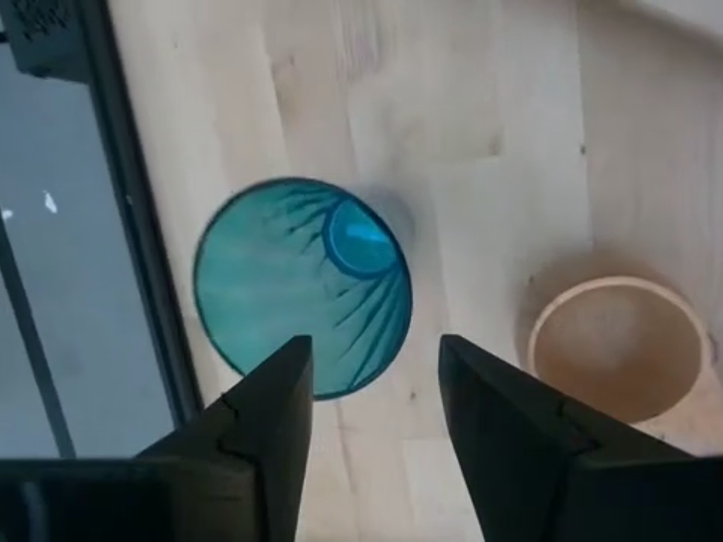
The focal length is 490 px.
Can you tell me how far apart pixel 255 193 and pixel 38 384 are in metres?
1.643

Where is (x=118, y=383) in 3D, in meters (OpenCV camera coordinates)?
(-0.720, 0.332, 1.392)

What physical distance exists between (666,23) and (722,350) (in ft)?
0.625

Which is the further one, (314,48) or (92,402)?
(92,402)

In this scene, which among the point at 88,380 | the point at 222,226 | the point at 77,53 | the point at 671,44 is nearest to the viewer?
the point at 222,226

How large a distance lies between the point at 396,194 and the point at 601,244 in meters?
0.128

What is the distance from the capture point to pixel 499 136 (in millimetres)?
301

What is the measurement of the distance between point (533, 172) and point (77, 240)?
135.3 centimetres

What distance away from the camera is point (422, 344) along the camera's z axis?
0.337m

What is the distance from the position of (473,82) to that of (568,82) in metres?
0.053

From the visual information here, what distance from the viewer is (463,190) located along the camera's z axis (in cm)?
31.2

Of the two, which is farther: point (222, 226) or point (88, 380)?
point (88, 380)

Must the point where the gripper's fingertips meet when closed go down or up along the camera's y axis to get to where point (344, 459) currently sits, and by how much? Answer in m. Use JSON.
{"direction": "down", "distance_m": 0.123}

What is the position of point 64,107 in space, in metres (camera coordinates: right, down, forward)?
(-0.788, -0.433, 1.242)

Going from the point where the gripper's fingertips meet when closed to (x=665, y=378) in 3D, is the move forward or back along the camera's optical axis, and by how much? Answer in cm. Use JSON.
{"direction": "forward", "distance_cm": 15.0}

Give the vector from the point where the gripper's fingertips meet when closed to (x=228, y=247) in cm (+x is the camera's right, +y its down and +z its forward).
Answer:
(-6.0, -3.0, 9.2)

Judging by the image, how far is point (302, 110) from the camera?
32.1 centimetres

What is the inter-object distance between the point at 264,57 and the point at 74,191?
120.7 centimetres

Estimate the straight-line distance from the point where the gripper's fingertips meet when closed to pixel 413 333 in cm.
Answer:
23.1

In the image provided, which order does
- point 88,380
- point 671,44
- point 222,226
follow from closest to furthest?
point 222,226
point 671,44
point 88,380

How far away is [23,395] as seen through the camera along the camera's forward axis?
1.476m

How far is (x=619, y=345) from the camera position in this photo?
0.286 metres

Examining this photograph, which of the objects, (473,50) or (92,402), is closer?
(473,50)

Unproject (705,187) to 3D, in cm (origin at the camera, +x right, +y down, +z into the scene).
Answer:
(19.4, -4.7, 28.6)

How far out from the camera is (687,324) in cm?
25.0

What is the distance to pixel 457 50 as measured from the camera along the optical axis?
29.6 cm

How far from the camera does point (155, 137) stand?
345mm
